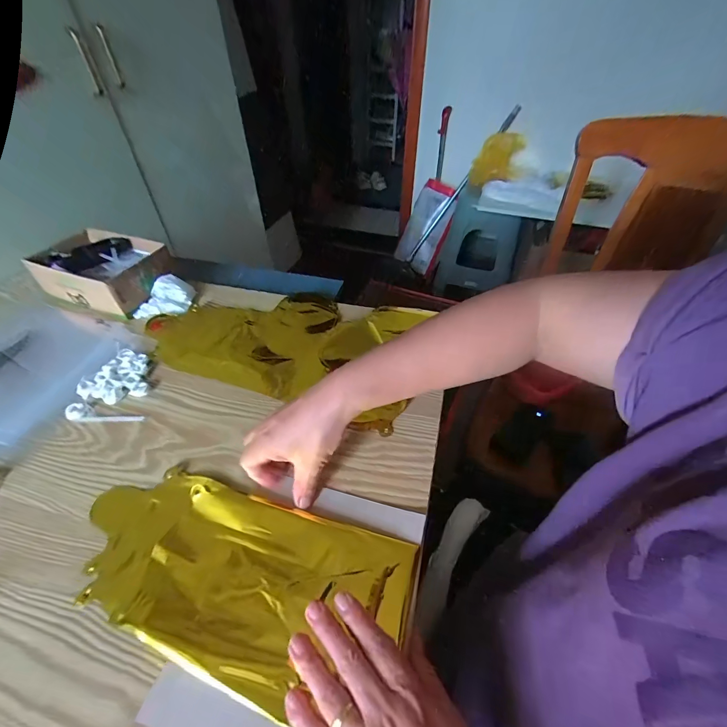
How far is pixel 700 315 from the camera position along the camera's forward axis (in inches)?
8.00

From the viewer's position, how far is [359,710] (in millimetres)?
222

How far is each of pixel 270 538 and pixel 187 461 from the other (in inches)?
5.23

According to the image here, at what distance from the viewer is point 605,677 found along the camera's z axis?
0.183m

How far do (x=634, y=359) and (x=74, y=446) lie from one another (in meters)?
0.537

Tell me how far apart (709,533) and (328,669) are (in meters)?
0.247

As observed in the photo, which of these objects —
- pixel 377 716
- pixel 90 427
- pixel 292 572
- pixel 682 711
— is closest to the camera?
pixel 682 711

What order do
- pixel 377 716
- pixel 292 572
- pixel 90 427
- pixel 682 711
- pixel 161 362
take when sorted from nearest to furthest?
1. pixel 682 711
2. pixel 377 716
3. pixel 292 572
4. pixel 90 427
5. pixel 161 362

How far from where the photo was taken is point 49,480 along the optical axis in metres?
0.362

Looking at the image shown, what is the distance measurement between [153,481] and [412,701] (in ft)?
0.988

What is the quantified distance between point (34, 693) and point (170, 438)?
8.38 inches

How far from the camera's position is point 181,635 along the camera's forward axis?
0.870 ft

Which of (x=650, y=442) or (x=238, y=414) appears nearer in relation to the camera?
(x=650, y=442)

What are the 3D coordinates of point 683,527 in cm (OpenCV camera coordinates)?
(16.5, 8.5, 17.9)

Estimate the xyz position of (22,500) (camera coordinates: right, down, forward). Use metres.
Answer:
(-0.341, 0.137, 0.347)

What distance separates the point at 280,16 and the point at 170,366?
40.0 cm

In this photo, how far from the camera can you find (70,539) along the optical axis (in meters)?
0.323

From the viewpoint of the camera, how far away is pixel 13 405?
44.2 cm

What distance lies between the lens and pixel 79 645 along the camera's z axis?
0.880 ft

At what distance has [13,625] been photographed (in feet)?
0.912

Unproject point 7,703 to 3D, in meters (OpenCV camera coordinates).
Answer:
(-0.253, 0.242, 0.247)

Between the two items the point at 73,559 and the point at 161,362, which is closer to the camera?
the point at 73,559

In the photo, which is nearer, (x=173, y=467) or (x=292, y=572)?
(x=292, y=572)
